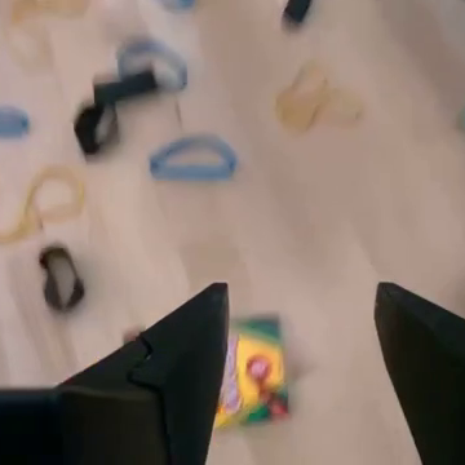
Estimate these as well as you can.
**Question:** Is the yellow-green crayon box at pixel (253, 386) currently positioned left of the claw?
**Answer:** Yes

**Question:** would the gripper's fingertips end up beyond the yellow-green crayon box at pixel (253, 386) after going 0.09 m forward?
**Answer:** No

**Question:** Which vertical direction, in this photo, should the gripper move to put distance between itself and the yellow-green crayon box at pixel (253, 386)?
**Answer:** up

